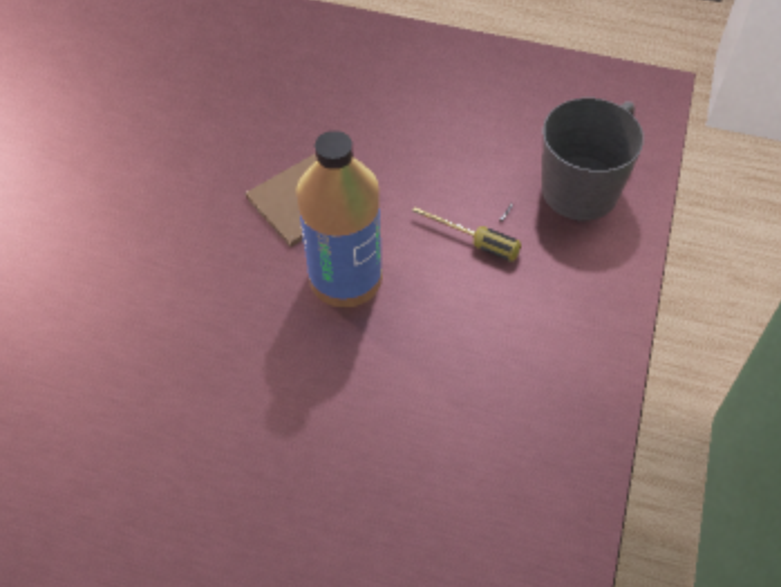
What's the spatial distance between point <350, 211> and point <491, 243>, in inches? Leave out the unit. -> 7.1
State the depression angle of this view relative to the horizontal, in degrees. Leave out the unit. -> 56
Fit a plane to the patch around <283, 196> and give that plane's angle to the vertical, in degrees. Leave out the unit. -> 90
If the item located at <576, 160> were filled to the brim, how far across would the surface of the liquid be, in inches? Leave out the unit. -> 3.6
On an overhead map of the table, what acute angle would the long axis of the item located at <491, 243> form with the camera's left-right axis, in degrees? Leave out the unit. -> 28
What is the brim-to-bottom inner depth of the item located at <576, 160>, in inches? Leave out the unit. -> 3.0
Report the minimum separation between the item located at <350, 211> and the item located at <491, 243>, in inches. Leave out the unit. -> 2.4
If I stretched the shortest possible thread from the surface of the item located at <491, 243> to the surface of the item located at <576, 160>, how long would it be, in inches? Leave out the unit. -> 2.4
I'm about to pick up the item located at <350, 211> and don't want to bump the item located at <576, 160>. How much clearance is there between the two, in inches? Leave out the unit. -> 6.9
